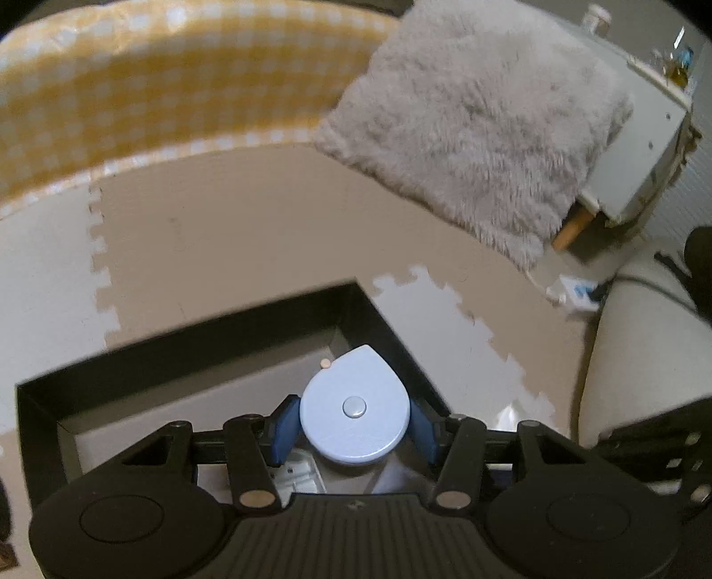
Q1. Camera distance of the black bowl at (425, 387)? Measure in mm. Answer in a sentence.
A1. I don't see any black bowl in this image.

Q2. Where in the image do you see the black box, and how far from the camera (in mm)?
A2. (188, 351), 157 mm

